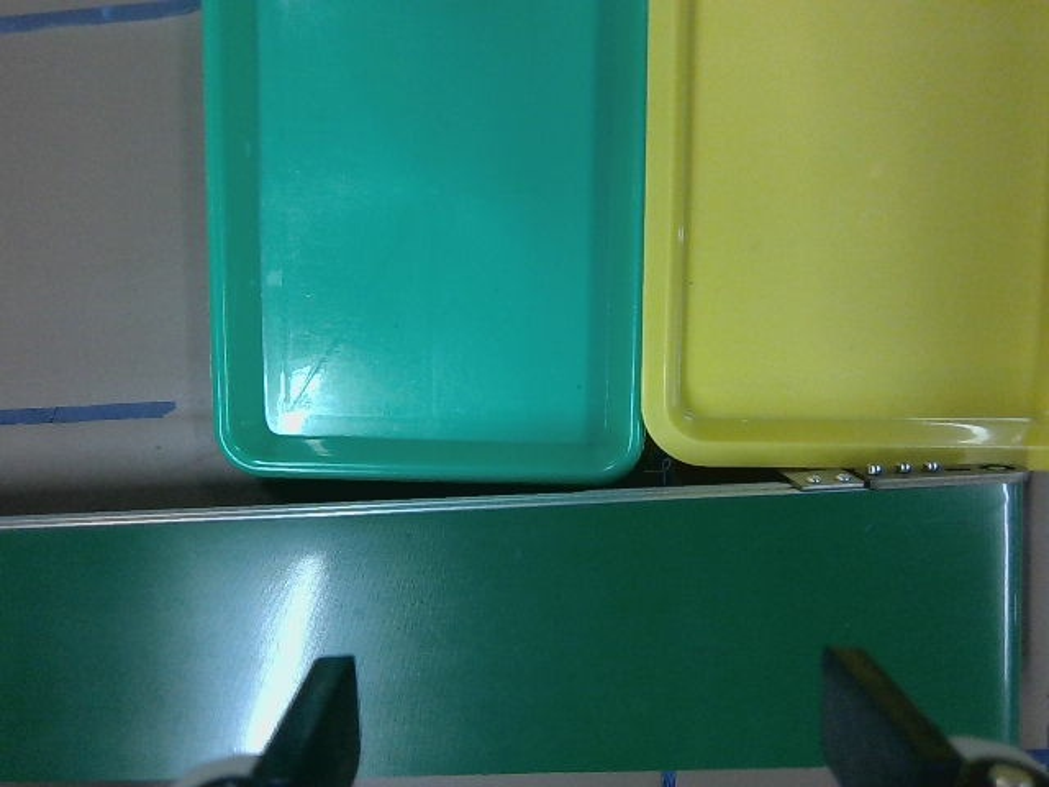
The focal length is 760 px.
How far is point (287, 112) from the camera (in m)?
0.448
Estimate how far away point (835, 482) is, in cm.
39.0
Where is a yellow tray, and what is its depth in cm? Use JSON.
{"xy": [846, 222], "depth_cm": 43.8}
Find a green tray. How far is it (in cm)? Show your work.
Position in the image: (428, 164)
Edge pixels: (212, 241), (641, 241)
Span in the image = 641 − 212 = 429 px
Physical span ≈ 24.8 cm
Distance from the camera = focal length × physical span ÷ span in the image = 760 × 24.8 ÷ 429 = 43.9 cm
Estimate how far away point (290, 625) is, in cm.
41.3
